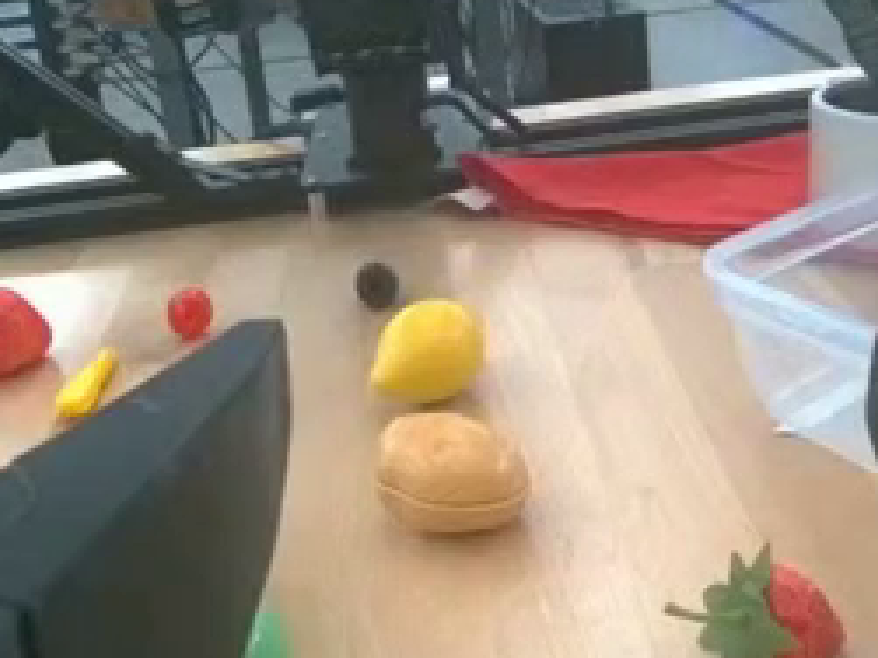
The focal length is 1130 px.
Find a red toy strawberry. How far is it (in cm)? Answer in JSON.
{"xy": [774, 631], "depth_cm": 31.8}
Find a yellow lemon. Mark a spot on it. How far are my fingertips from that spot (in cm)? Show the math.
Where the fingertips would meet: pixel (596, 387), depth ≈ 10.9 cm
Yellow lemon: pixel (432, 334), depth ≈ 48.9 cm
Forward = object depth - fingertip depth = 48.9 - 10.9 = 38.0 cm
Right of the fingertips ≈ -3.4 cm
Down from the fingertips ≈ 4.2 cm
Total distance = sqrt(forward^2 + right^2 + down^2) = sqrt(38.0^2 + (-3.4)^2 + 4.2^2) = 38.4 cm
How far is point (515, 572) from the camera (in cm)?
38.8
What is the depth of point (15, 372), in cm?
57.5
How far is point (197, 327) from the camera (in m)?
0.59
